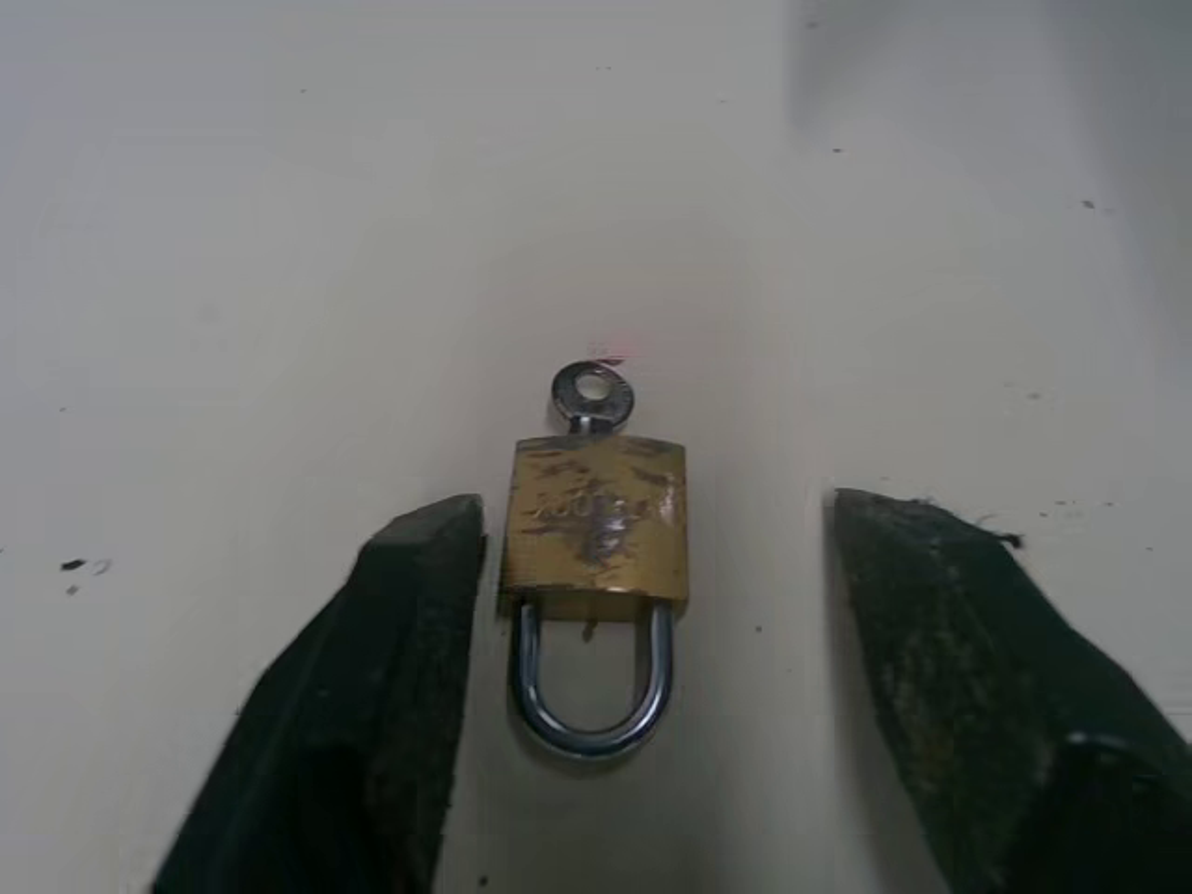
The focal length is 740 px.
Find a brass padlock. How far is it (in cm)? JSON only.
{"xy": [598, 498], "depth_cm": 9.3}
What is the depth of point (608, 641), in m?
0.095
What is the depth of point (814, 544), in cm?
9.9
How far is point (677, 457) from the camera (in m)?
0.098
